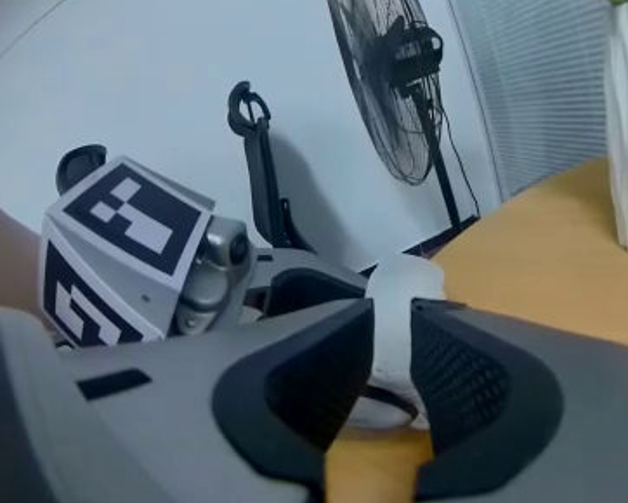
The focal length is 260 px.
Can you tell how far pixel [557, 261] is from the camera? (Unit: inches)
7.3

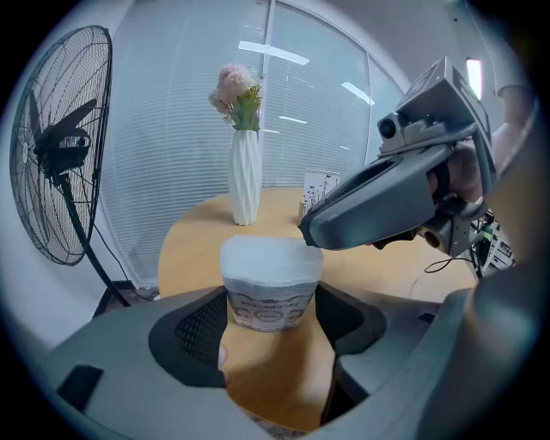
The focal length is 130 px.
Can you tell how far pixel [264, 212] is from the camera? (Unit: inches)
15.8

